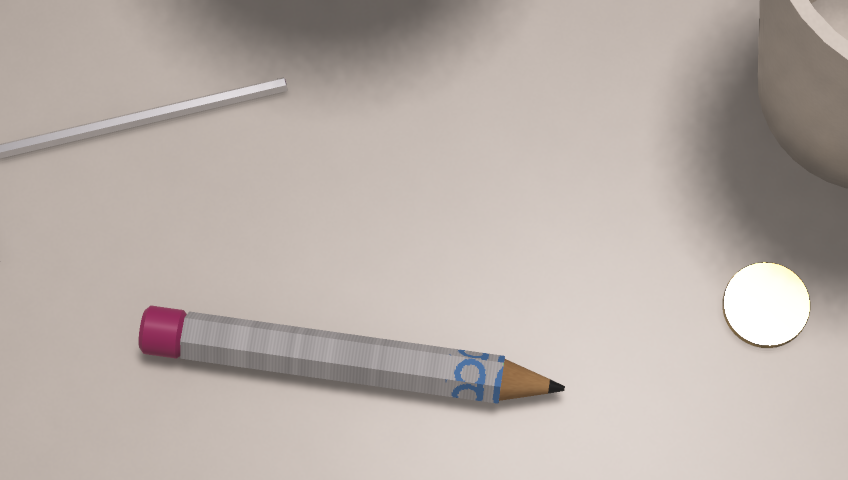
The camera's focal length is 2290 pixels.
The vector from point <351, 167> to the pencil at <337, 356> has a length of 47 mm.
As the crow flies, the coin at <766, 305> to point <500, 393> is 62 mm.
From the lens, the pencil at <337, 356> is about 485 mm away.
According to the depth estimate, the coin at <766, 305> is 496 mm from the camera.
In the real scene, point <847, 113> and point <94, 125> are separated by 167 mm, point to point.
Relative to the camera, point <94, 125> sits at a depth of 508 mm.
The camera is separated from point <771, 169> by 507 mm.
